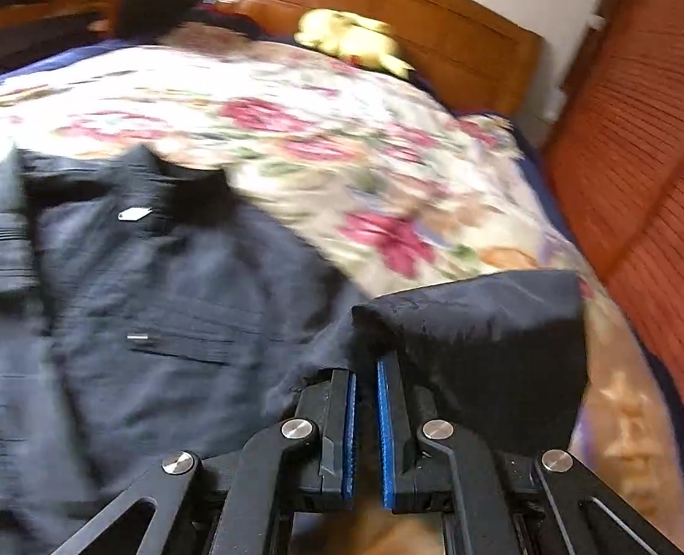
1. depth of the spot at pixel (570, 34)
Somewhere near 122.9 centimetres.
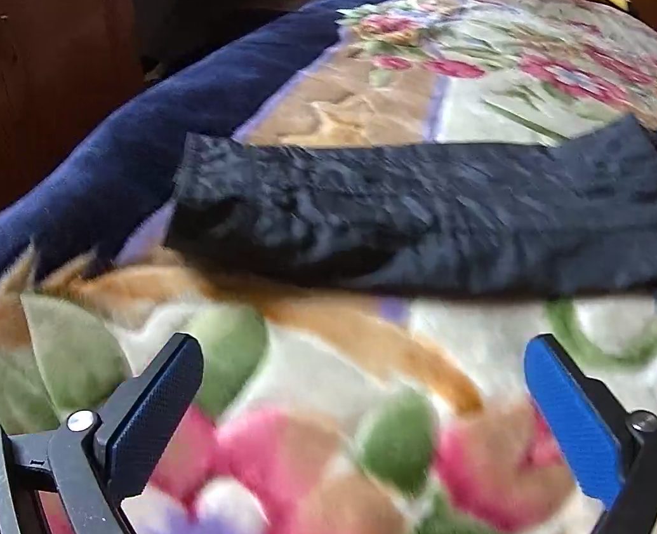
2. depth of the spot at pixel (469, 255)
Somewhere near 21.0 centimetres.
